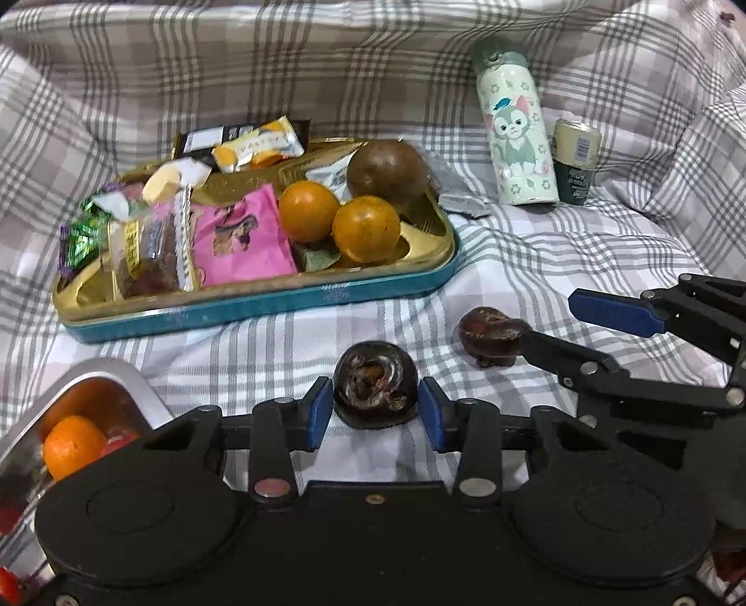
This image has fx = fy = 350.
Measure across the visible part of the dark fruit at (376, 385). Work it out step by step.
True size ≈ 4.0 cm
Edge pixels: (374, 341), (378, 428)
Size in pixels = √((378 − 374)² + (428 − 341)²) = 87 px
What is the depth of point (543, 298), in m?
0.22
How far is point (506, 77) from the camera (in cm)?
28.0
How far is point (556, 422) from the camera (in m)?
0.08
